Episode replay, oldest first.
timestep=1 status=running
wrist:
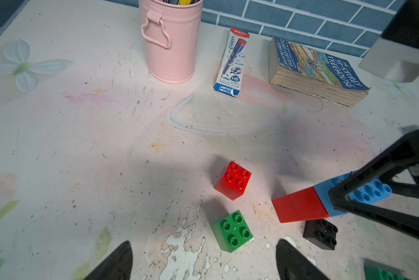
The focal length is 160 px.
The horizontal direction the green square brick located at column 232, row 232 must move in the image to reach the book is right.
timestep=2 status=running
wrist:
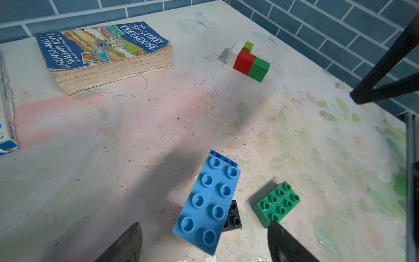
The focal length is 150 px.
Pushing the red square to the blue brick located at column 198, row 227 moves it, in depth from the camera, closer
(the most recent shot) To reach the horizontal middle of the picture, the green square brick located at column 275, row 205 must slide left.
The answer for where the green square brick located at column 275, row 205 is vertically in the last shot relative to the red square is down.
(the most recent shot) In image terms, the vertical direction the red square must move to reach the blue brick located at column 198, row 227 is down.
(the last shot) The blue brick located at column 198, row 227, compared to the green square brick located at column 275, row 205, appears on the left side in the image.
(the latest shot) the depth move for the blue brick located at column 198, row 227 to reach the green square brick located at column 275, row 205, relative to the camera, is farther
